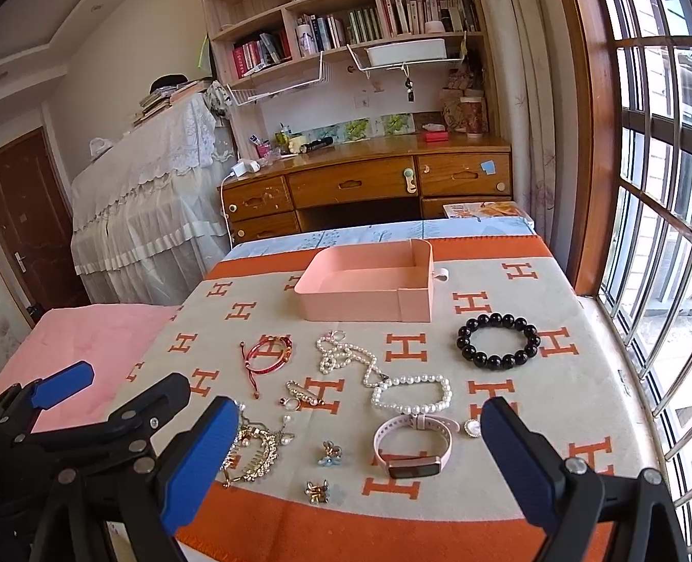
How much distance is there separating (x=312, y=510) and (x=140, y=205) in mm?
1654

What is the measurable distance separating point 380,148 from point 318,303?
3.046ft

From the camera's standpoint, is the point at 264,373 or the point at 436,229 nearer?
the point at 264,373

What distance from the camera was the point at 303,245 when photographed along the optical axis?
25.53 inches

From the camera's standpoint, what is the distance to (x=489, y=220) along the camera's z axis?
0.576m

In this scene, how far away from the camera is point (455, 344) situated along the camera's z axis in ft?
1.077

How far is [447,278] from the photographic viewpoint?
436mm

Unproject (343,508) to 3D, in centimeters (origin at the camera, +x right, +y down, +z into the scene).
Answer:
(-0.4, 18.1, 20.2)

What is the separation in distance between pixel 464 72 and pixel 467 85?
6.6 centimetres

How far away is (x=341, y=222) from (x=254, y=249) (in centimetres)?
73.4

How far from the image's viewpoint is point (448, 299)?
0.397 meters

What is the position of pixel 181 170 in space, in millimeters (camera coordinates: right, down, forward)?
(-779, -536, 1277)

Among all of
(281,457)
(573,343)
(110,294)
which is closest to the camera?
(281,457)

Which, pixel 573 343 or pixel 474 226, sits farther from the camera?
pixel 474 226

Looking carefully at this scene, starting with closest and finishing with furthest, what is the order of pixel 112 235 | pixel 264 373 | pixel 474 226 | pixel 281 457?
pixel 281 457, pixel 264 373, pixel 474 226, pixel 112 235

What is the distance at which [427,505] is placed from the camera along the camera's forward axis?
0.190 meters

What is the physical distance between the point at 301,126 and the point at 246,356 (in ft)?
4.889

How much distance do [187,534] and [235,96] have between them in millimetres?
1568

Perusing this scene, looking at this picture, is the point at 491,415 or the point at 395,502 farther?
the point at 395,502

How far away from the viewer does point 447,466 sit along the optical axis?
21.4 centimetres

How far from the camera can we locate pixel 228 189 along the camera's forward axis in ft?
4.101

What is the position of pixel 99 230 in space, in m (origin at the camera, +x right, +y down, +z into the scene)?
(-1.537, -0.359, 1.497)

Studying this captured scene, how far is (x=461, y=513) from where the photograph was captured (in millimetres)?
176
